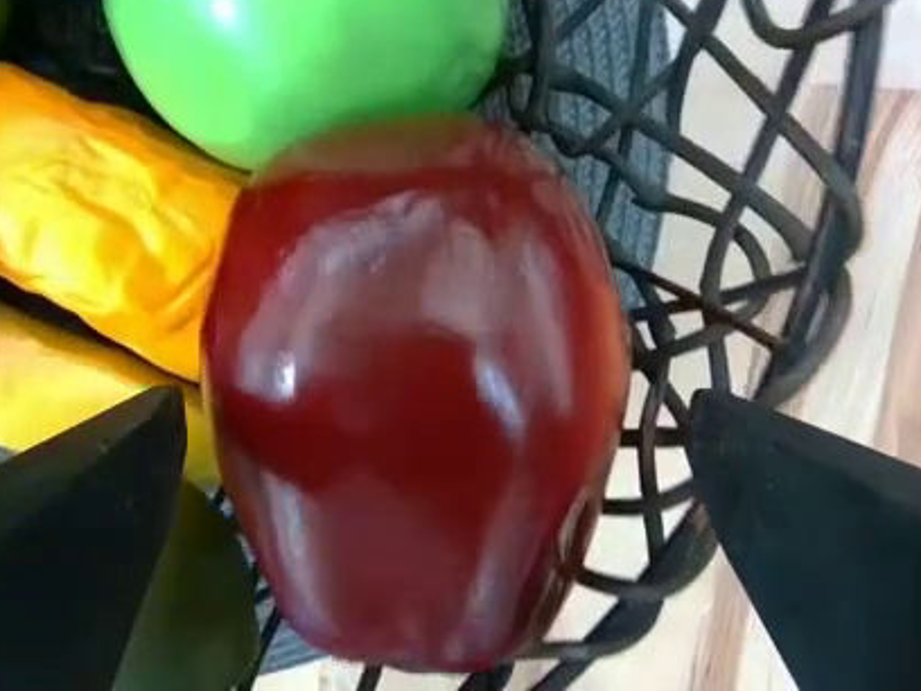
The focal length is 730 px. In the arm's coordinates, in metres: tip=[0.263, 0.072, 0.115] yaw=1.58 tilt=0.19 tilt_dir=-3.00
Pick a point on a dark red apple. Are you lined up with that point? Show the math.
Dark red apple: at (414, 375)
Going straight down, the gripper lands at: (441, 418)
Offset right in the picture ≈ -0.005 m
Offset up in the picture ≈ 0.009 m
Picture right, in the arm's axes = (cos(yaw), sin(yaw)) = (cos(1.58), sin(1.58)) = (-0.009, 1.000)
Picture up, in the arm's axes = (-sin(yaw), cos(yaw)) = (-1.000, -0.009)
Move = offset right × picture right + offset up × picture up = -0.005 × (-0.009, 1.000) + 0.009 × (-1.000, -0.009) = (-0.009, -0.005) m
Target = tip + move = (0.263, 0.072) + (-0.009, -0.005) = (0.254, 0.067) m
Distance to move = √((-0.009)² + (-0.005)²) = 0.010 m
Lined up (within 0.02 m)? 0.010 < 0.02, so yes
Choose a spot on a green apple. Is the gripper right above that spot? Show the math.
Green apple: at (290, 3)
Going straight down, the gripper lands at: (441, 418)
Offset right in the picture ≈ -0.024 m
Offset up in the picture ≈ 0.063 m
Picture right, in the arm's axes = (cos(yaw), sin(yaw)) = (cos(1.58), sin(1.58)) = (-0.009, 1.000)
Picture up, in the arm's axes = (-sin(yaw), cos(yaw)) = (-1.000, -0.009)
Move = offset right × picture right + offset up × picture up = -0.024 × (-0.009, 1.000) + 0.063 × (-1.000, -0.009) = (-0.063, -0.025) m
Target = tip + move = (0.263, 0.072) + (-0.063, -0.025) = (0.200, 0.047) m
Distance to move = √((-0.063)² + (-0.025)²) = 0.068 m
Lined up (within 0.02 m)? 0.068 ≥ 0.02, so no
